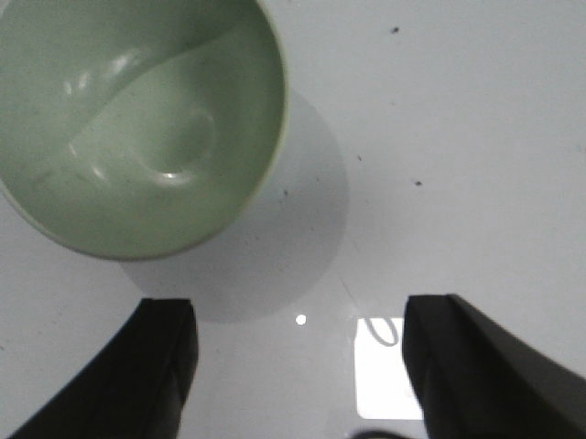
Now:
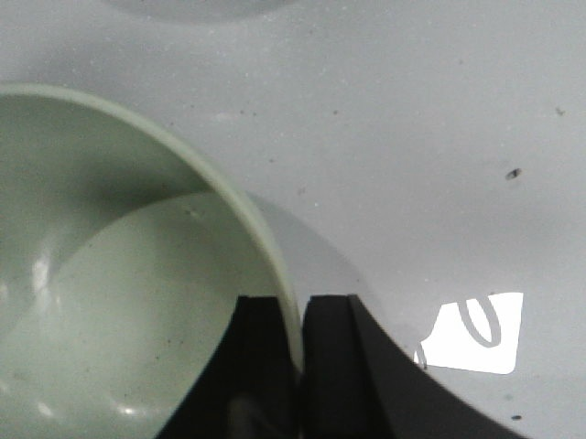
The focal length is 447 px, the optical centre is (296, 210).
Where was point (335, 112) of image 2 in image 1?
[289, 21]
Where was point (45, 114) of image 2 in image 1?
out of view
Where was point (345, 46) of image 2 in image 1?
out of view
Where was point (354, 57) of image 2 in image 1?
out of view
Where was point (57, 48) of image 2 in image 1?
out of view
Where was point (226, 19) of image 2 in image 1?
out of view
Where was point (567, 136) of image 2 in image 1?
[417, 27]
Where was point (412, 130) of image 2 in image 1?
[334, 28]
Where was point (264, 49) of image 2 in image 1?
out of view
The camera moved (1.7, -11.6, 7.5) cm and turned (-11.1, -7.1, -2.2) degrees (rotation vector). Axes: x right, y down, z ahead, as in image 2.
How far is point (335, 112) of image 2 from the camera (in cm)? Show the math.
In image 1: (289, 21)
Lens distortion: small
With the camera's turn undone = (289, 21) rotated by (11.1, 7.1, 2.2) degrees = (357, -93)
Shift in y = -93 - 112 = -205 px
Pixels from centre = -93 - 210 = -303 px
Depth = (focal length · move down - pixels from centre · move ahead) / shift = (447 · (-11.6) - (-303) · 7.5) / (-205) = (-5185.2 - (-2272.5)) / (-205) = -2912.7 / (-205) = 14.2 cm
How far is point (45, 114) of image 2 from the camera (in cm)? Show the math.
In image 1: out of view, so can't triangulate
Estimated depth ≈ 11.8 cm
